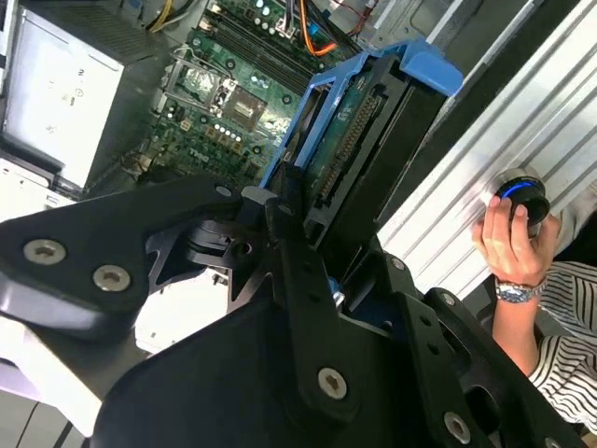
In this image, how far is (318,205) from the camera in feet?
0.414

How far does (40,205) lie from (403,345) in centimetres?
38.8

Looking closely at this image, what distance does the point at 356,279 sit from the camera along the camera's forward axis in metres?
0.129

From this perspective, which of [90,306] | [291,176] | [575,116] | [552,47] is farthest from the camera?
[575,116]

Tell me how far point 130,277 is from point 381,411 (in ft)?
0.177

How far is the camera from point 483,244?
1.684ft

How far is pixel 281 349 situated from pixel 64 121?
338mm

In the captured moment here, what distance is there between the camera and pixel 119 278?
2.69 inches

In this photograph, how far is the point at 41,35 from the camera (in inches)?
11.14

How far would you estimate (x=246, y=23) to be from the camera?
0.397 metres

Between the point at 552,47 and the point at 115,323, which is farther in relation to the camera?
the point at 552,47

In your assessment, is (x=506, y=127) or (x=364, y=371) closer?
(x=364, y=371)

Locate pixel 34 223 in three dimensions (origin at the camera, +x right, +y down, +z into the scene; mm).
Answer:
(-50, 0, 70)

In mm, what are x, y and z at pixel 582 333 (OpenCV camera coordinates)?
(594, 232, 760)

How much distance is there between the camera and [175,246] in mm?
100

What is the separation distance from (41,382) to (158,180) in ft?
1.244

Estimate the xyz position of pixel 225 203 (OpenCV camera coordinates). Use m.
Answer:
(-0.020, -0.005, 0.105)

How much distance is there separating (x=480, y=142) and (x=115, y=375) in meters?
0.510

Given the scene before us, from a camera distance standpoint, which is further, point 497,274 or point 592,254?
point 592,254

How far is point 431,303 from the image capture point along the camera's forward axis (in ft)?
0.385

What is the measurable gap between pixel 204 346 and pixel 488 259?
21.24 inches

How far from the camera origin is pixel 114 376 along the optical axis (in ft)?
0.205

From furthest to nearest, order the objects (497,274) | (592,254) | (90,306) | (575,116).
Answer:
(592,254)
(497,274)
(575,116)
(90,306)
